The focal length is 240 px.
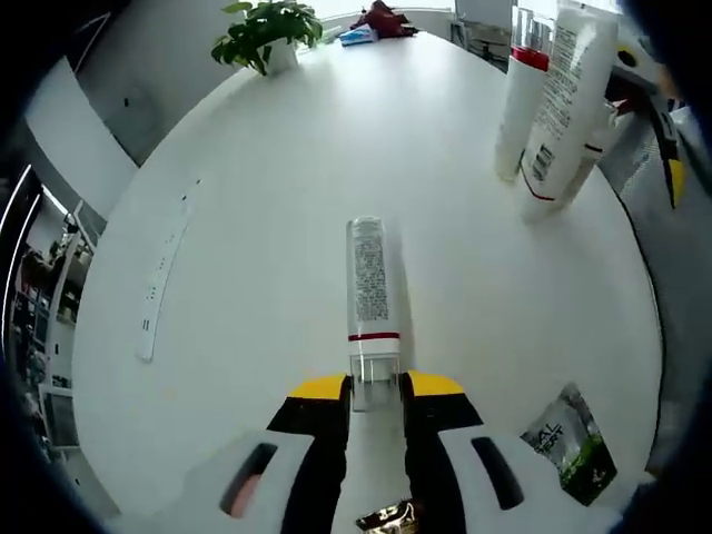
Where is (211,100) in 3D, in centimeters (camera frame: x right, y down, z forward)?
(-61.3, -68.4, 63.9)

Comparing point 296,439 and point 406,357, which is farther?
point 406,357

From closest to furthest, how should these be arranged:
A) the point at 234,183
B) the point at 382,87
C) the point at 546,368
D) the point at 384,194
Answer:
the point at 546,368
the point at 384,194
the point at 234,183
the point at 382,87

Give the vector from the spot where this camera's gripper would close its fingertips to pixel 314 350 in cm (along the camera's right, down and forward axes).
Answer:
(-2.9, 0.7, 2.7)

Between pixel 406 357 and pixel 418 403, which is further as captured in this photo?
pixel 406 357

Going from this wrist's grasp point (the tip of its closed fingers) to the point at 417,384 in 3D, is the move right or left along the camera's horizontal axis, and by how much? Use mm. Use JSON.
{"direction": "right", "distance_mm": 27}

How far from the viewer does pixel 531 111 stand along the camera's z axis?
4.39 inches

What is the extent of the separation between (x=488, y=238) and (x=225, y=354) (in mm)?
231

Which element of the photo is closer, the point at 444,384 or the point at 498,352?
the point at 444,384

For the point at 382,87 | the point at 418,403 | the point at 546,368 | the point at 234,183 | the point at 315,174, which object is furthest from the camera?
the point at 382,87

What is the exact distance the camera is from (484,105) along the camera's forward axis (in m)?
0.26

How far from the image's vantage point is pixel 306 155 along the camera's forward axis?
25.2 centimetres

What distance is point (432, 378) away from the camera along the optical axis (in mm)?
94

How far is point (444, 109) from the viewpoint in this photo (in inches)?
10.13

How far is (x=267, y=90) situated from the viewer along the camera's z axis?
1.492 ft

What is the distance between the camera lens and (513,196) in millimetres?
177

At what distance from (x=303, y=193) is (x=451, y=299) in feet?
0.55

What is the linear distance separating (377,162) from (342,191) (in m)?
0.05

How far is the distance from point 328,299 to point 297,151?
0.650 ft

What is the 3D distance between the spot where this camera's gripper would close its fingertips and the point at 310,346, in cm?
4.3

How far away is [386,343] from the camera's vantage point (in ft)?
0.38

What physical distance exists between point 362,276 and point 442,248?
0.238ft

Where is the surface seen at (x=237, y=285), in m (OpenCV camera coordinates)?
(-0.109, 0.016, 0.187)

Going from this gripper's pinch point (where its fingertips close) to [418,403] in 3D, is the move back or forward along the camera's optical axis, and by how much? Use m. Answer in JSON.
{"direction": "back", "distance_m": 0.046}

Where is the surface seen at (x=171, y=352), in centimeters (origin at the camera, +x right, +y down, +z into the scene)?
(-19.1, 8.6, 16.9)

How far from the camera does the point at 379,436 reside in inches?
4.66
